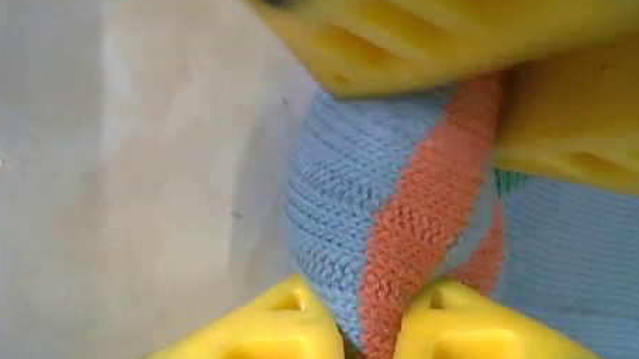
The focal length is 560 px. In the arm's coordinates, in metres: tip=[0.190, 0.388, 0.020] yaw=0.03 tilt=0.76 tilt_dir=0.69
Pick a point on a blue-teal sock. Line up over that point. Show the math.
Blue-teal sock: pixel (345, 206)
Going straight down, the gripper lands at: (301, 284)
Error right in the image ≈ -0.009 m, after correcting for the viewing angle (in raw pixels, the point is right of the landing spot)
Error up in the image ≈ 0.020 m
Image right, in the arm's axes = (cos(yaw), sin(yaw)) = (cos(0.03), sin(0.03)) = (1.000, 0.030)
Image up, in the arm's axes = (-sin(yaw), cos(yaw)) = (-0.030, 1.000)
Move = error right * image right + error up * image up = -0.009 * (1.000, 0.030) + 0.020 * (-0.030, 1.000) = (-0.010, 0.020) m
New position = tip + move = (0.190, 0.388) + (-0.010, 0.020) = (0.180, 0.408) m
Length of the move = sqrt((-0.010)^2 + 0.020^2) = 0.022 m
Lined up before the move (within 0.02 m)? 0.022 >= 0.02, so no
